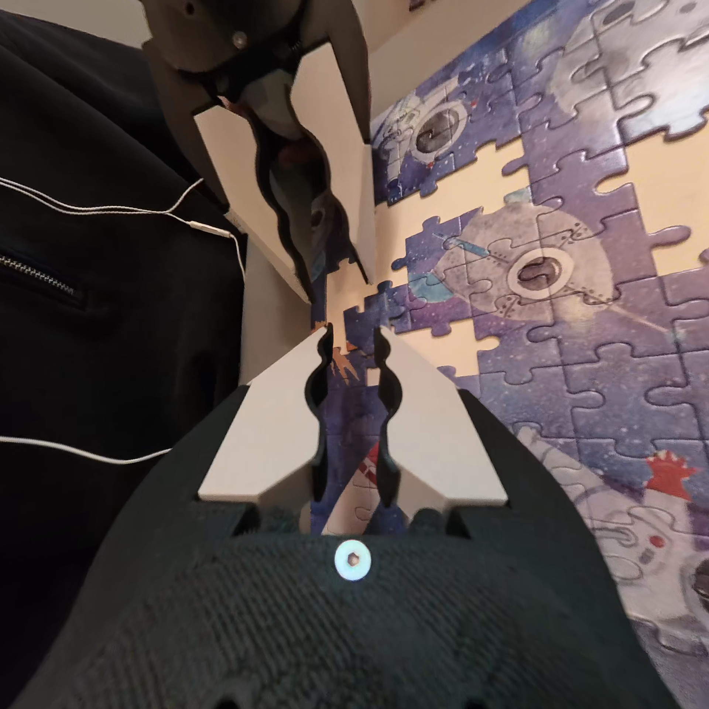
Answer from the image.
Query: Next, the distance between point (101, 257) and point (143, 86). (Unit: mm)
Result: 186mm
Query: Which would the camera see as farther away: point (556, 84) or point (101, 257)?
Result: point (101, 257)
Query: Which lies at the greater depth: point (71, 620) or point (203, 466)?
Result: point (203, 466)
